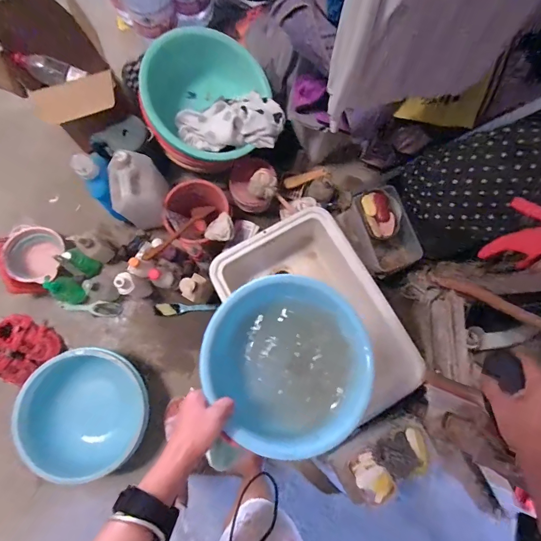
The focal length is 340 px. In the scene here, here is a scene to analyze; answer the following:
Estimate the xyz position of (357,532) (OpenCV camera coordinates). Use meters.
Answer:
(0.291, 0.881, 1.155)

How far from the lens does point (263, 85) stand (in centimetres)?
104.8

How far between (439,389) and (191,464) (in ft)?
1.99

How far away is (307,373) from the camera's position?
1.804 ft

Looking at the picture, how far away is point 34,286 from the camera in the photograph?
1113 millimetres

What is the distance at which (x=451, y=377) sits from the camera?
746 mm

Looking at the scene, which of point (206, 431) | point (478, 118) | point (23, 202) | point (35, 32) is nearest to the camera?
point (206, 431)

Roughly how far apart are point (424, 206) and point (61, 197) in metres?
1.24

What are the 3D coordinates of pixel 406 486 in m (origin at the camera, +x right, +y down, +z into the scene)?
(0.467, 0.740, 1.181)

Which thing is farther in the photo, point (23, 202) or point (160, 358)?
point (23, 202)

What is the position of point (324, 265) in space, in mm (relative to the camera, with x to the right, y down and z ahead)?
(185, -18, 1185)

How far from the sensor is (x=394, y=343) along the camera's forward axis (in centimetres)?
96.9

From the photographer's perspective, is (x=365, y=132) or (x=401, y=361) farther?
(x=365, y=132)

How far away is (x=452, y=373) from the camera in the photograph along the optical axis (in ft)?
2.44

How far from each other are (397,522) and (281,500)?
0.39 metres

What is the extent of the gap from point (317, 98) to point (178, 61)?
424 millimetres

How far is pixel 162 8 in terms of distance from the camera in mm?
1204

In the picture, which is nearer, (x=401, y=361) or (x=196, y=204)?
(x=401, y=361)

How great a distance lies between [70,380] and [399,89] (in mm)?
1338

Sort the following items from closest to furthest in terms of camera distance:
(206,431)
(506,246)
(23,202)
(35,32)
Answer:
(206,431)
(506,246)
(35,32)
(23,202)

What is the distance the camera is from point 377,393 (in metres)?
0.97

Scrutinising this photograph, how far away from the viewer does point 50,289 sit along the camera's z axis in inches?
42.39

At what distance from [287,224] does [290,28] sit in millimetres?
489
